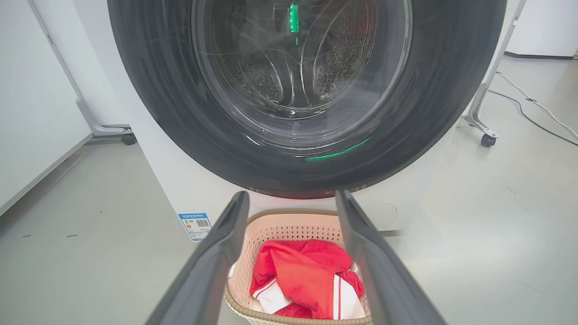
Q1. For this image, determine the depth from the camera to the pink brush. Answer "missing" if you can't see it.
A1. missing

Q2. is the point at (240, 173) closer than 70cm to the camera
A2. Yes.

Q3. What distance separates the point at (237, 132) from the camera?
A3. ~36.3cm.

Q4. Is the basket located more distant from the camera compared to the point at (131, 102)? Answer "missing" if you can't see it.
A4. Yes.

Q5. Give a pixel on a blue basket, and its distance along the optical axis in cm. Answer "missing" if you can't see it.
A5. missing

